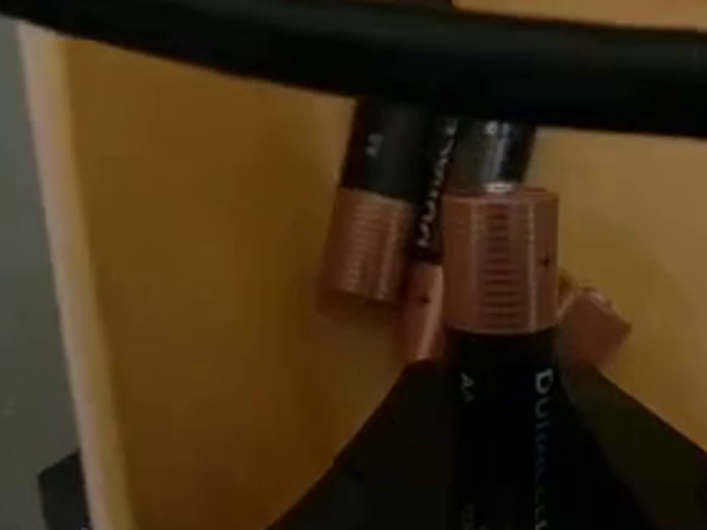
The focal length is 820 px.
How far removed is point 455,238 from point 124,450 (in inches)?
1.62

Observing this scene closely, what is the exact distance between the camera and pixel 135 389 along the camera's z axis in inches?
3.27

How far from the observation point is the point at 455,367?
0.096 meters

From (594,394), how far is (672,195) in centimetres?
4.4

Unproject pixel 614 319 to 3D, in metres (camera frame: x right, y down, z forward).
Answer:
(0.038, 0.008, 0.117)

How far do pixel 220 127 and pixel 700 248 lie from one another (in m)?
0.072

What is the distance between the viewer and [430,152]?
0.388 feet

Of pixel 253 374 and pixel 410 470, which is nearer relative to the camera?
pixel 410 470

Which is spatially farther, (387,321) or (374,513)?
(387,321)

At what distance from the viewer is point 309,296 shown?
12.2 cm

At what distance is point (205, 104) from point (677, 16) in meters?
0.074

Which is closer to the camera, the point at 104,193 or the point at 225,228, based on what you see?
the point at 104,193

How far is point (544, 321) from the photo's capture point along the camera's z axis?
0.092 meters

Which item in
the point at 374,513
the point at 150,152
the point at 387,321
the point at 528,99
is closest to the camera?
the point at 528,99

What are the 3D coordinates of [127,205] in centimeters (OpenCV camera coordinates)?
(-2.3, -0.6, 8.6)

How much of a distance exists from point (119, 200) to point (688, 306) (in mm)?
83

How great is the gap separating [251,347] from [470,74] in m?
0.069

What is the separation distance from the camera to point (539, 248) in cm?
9.0

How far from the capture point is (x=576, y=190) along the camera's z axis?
123mm

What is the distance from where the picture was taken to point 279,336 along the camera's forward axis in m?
0.114

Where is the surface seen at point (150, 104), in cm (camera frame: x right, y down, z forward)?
(-2.2, -1.7, 9.1)

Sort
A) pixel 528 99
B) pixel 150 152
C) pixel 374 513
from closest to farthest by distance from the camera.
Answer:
1. pixel 528 99
2. pixel 374 513
3. pixel 150 152

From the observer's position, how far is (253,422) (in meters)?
0.105
